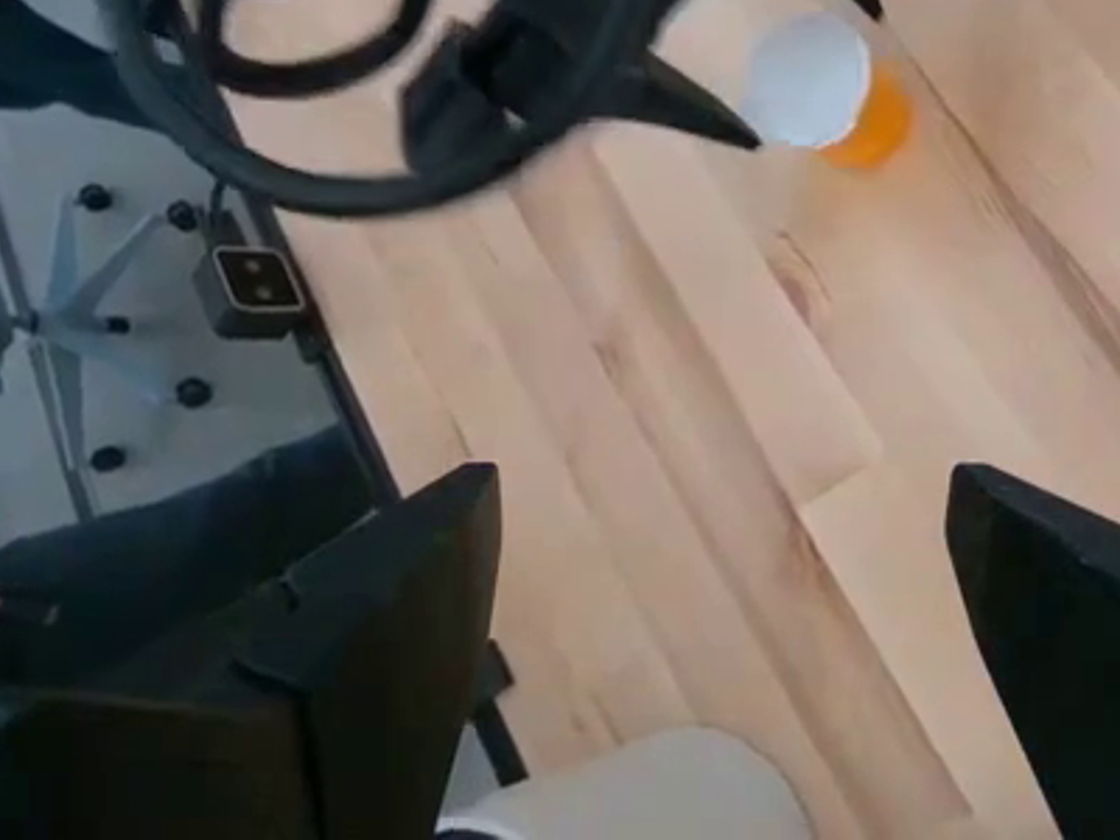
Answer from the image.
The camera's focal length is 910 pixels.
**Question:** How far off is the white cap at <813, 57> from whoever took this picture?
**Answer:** ~29.4 cm.

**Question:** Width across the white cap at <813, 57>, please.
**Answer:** ~4.1 cm.

